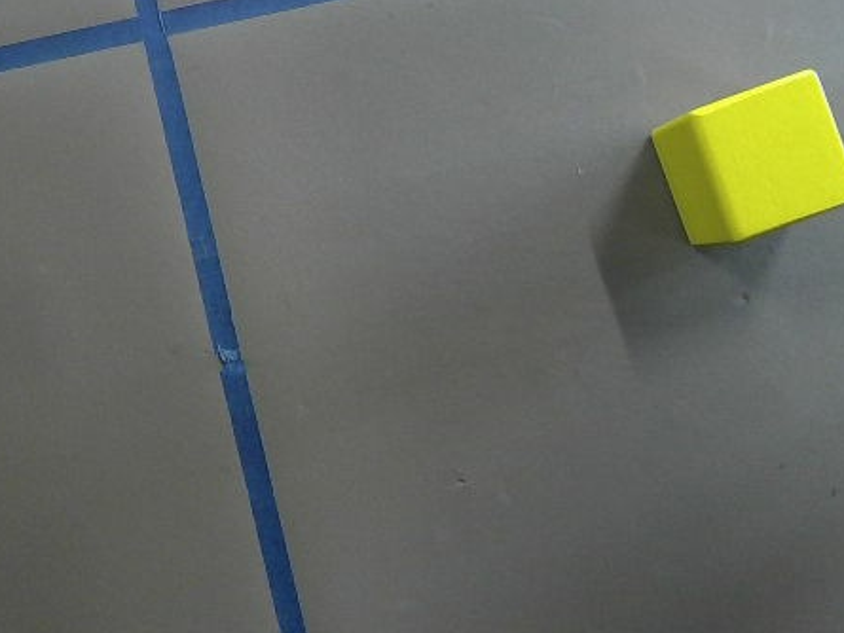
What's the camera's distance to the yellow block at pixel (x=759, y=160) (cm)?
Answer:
30.8 centimeters
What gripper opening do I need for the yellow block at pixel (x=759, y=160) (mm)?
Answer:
63 millimeters
